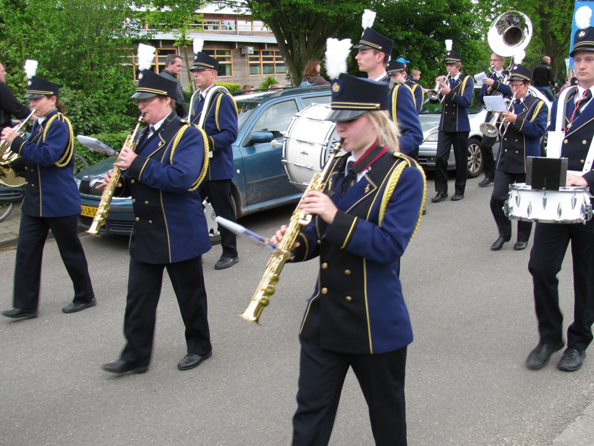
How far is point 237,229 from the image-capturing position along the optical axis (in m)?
2.43

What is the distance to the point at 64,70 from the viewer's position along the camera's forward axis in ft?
36.4

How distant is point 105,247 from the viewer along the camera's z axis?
7.40 metres

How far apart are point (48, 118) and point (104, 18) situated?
6.90 m

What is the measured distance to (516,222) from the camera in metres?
8.22

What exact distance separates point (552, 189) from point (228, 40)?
4032 cm

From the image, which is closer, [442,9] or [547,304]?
[547,304]

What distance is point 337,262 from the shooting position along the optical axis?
2596 mm

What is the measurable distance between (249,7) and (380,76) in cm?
1705

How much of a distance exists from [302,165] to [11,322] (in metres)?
3.31

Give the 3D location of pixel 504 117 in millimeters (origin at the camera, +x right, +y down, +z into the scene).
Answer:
(2234, -1131, 6746)

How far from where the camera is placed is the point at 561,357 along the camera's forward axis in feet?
14.3

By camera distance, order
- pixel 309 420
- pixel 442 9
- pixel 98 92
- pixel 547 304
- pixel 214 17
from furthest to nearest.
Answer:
pixel 214 17 > pixel 442 9 > pixel 98 92 > pixel 547 304 > pixel 309 420

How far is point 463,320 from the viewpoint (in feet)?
16.7

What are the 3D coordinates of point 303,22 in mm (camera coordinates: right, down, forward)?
(187, -6121, 19234)

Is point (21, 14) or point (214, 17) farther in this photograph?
point (214, 17)

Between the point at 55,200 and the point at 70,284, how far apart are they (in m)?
1.29

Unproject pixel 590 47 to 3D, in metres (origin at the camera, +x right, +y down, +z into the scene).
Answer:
(1.79, -1.07, 3.83)

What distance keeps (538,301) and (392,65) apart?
15.4ft

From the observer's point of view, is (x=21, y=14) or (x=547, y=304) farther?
(x=21, y=14)

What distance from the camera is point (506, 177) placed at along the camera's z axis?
6898 mm

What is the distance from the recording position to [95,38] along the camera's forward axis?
11.1 metres

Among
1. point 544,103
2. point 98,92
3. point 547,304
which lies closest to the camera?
point 547,304
